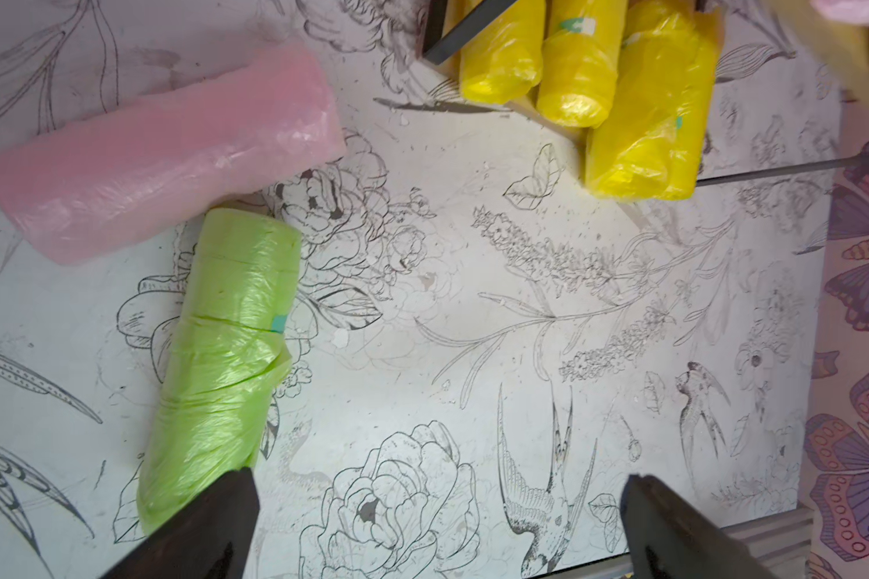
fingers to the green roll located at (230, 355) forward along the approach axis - 0.08m
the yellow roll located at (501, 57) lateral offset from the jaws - right 0.04m
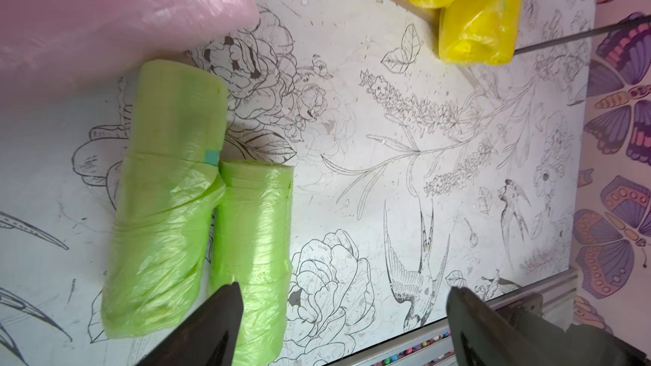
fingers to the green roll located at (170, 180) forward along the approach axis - 0.06m
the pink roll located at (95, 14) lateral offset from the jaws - left 0.12m
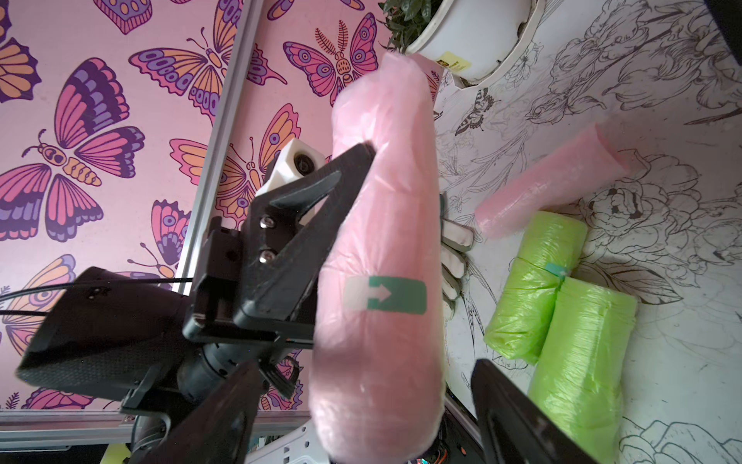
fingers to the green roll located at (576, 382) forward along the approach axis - 0.07m
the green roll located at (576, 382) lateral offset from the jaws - right 0.17m
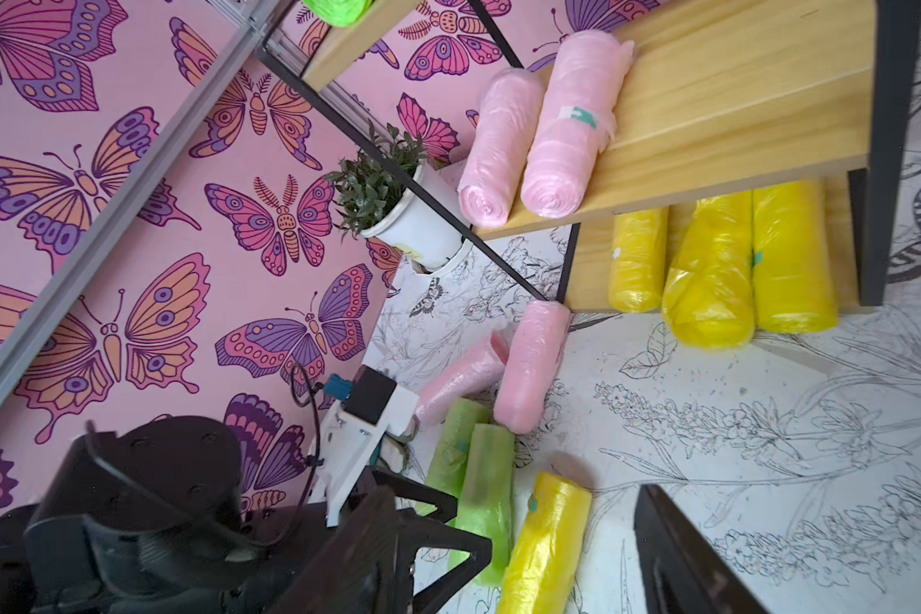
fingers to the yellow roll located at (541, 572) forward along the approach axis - 0.13m
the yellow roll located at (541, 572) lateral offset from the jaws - right 0.02m
